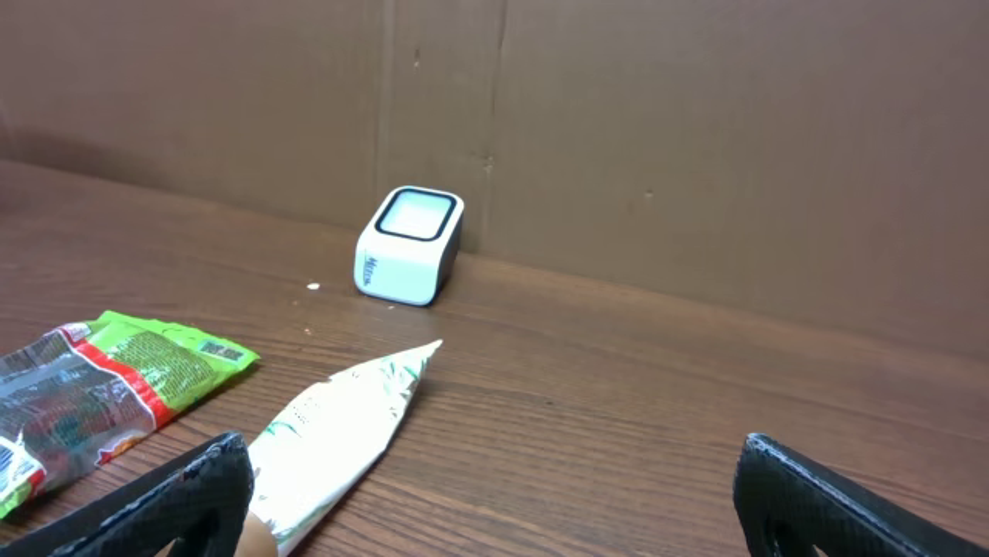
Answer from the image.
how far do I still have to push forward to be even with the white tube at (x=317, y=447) Something like 149 millimeters.
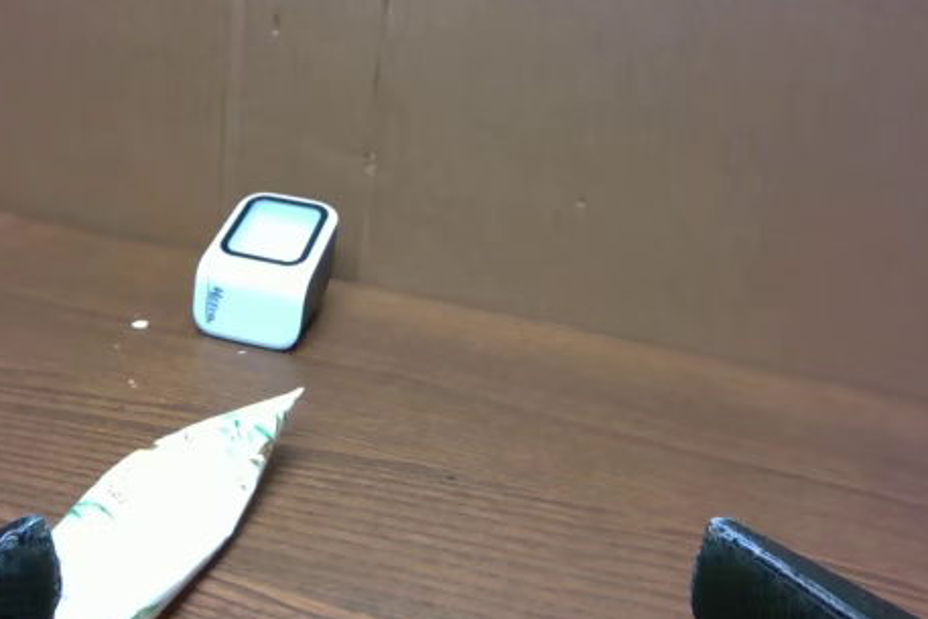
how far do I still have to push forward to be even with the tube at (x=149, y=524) Something like 155 millimeters.
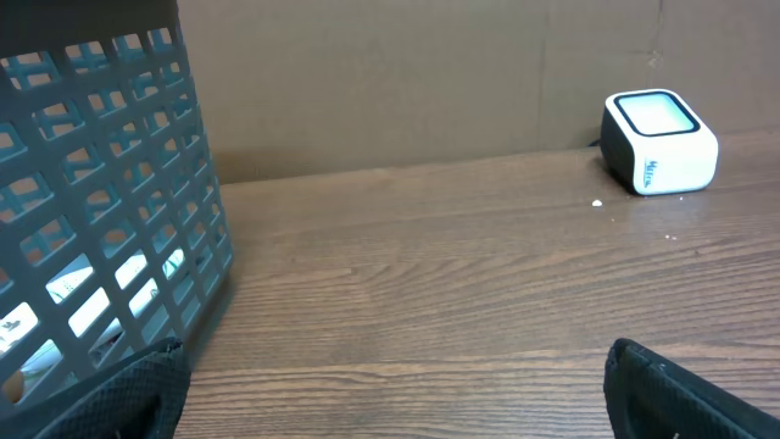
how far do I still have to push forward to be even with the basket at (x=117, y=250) Something like 127 millimeters.
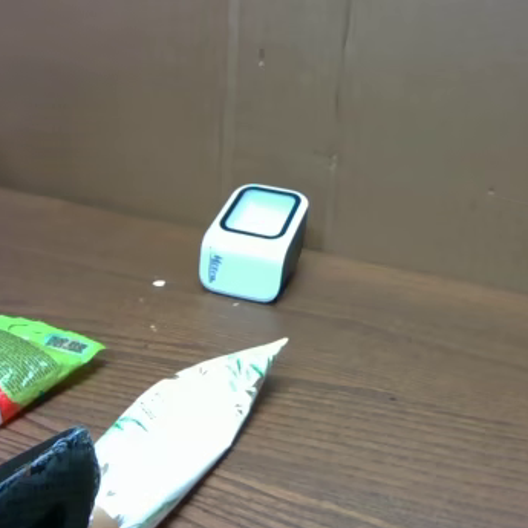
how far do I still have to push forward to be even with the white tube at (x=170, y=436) Something like 154 millimeters.
